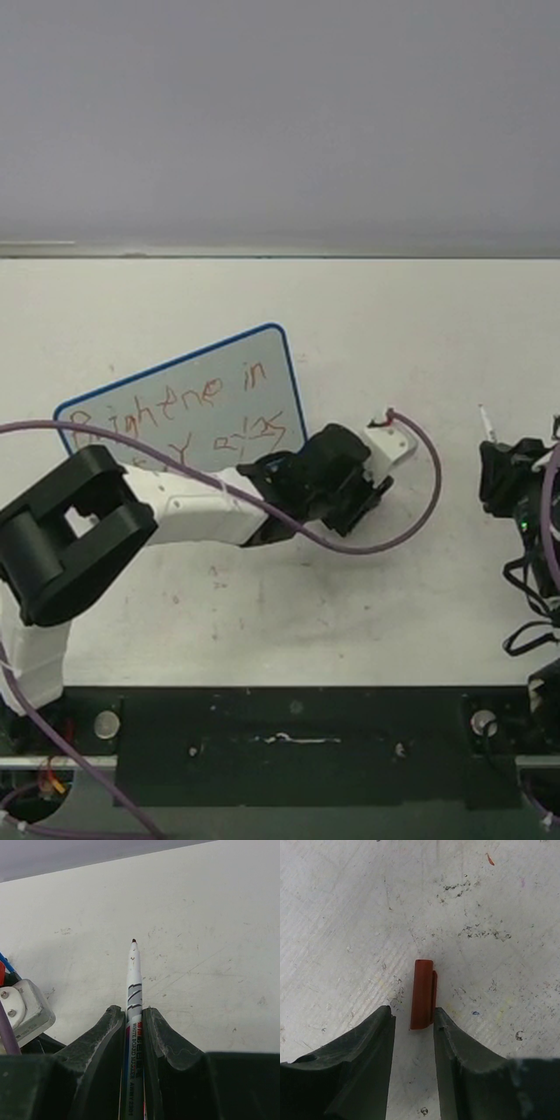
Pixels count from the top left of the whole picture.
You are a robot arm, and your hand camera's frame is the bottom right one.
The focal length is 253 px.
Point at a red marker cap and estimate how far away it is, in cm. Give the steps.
Location: (422, 992)
Edge pixels: (421, 1028), (427, 959)
Span in pixels = sqrt((427 - 421)^2 + (1028 - 959)^2) = 69 px
Actual span ≈ 4.3 cm
Depth = focal length * actual span / span in pixels = 253 * 4.3 / 69 = 15.8 cm
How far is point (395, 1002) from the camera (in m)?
0.160
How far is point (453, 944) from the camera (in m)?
0.158
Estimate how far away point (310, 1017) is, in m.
0.162
